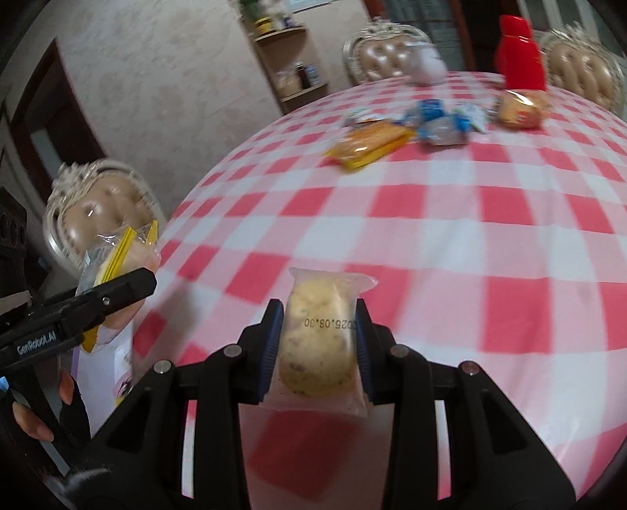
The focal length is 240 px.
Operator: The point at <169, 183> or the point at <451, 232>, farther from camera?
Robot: point at <169, 183>
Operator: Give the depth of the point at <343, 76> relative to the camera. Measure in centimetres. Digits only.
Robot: 113.6
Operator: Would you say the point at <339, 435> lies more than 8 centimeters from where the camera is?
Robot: yes
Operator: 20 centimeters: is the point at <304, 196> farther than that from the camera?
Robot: yes
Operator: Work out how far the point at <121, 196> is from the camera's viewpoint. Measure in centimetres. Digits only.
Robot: 64.3
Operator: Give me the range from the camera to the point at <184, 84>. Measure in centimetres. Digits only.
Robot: 79.2
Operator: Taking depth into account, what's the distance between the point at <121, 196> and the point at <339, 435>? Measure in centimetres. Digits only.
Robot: 93.6
